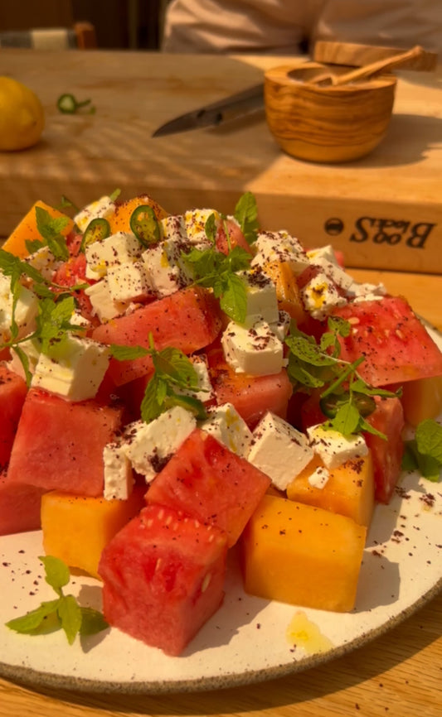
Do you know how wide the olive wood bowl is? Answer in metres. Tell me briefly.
I'd estimate 0.082 metres.
